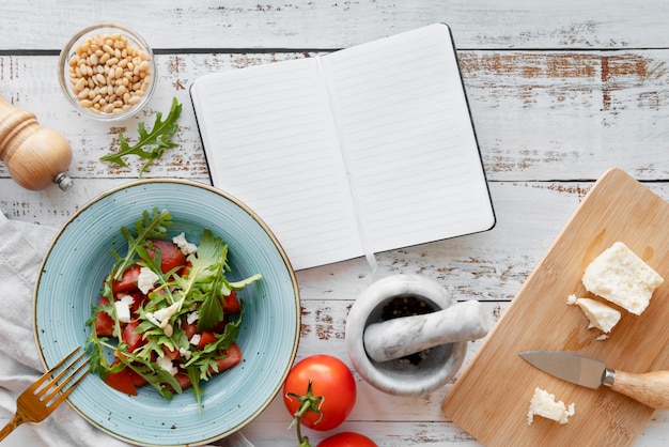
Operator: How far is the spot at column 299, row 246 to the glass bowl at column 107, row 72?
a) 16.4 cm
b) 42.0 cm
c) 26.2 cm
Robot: c
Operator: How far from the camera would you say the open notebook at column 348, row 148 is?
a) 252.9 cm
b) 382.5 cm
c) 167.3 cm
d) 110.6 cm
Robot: d
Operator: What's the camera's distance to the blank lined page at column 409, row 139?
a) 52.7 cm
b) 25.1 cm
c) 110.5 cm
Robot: c
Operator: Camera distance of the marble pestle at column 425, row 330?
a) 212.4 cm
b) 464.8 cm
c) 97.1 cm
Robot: c
